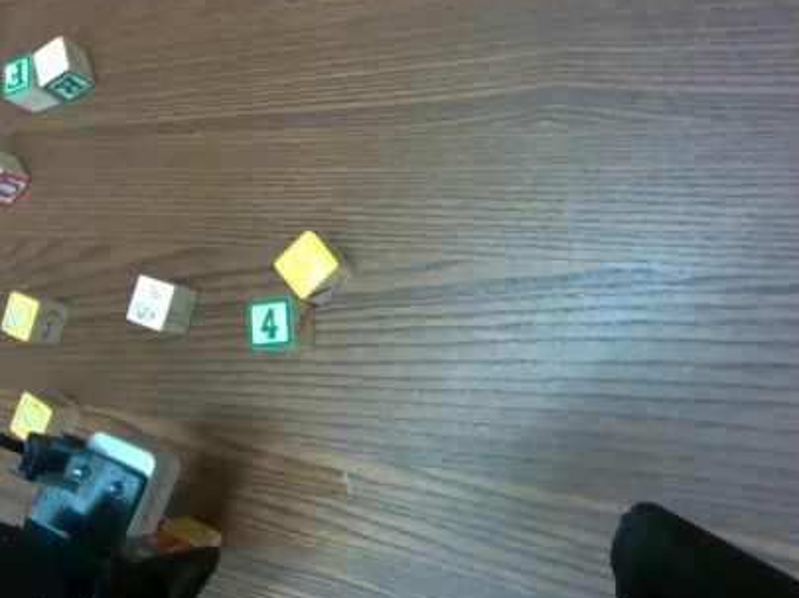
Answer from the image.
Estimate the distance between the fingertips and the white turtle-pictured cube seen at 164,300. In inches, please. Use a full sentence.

The white turtle-pictured cube seen at 164,300 is located 13.0 in from the end effector's fingertips.

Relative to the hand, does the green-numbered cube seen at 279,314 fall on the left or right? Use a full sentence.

In the photo, the green-numbered cube seen at 279,314 is found to the left of the gripper.

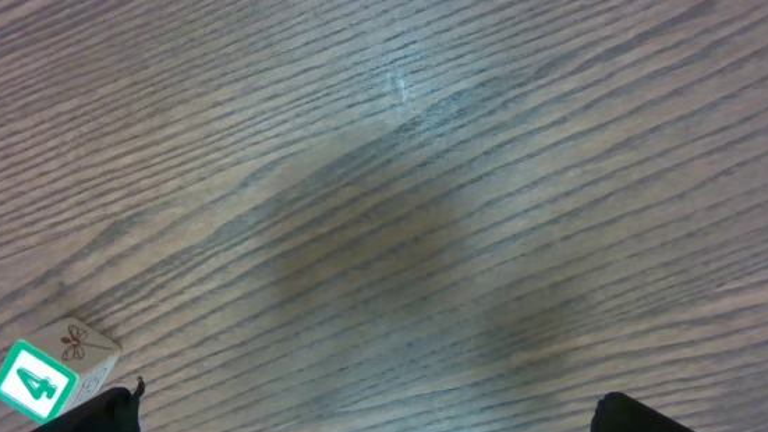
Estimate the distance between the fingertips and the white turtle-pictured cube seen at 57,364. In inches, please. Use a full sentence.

The white turtle-pictured cube seen at 57,364 is located 6.3 in from the end effector's fingertips.

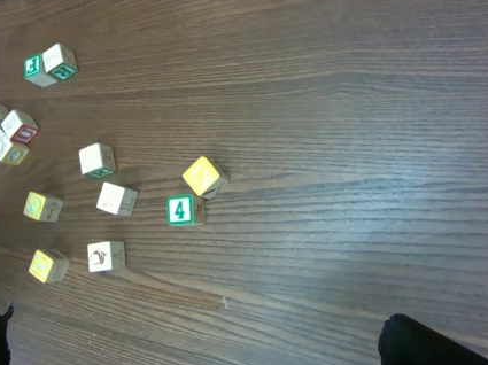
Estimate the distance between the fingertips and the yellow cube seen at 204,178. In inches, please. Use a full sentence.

The yellow cube seen at 204,178 is located 11.0 in from the end effector's fingertips.

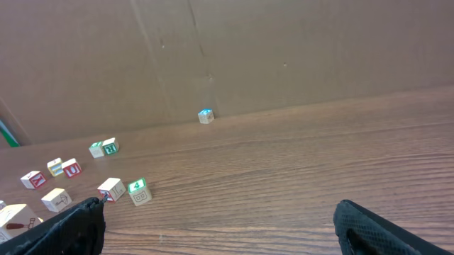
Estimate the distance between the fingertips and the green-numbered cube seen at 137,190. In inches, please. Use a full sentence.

The green-numbered cube seen at 137,190 is located 13.0 in from the end effector's fingertips.

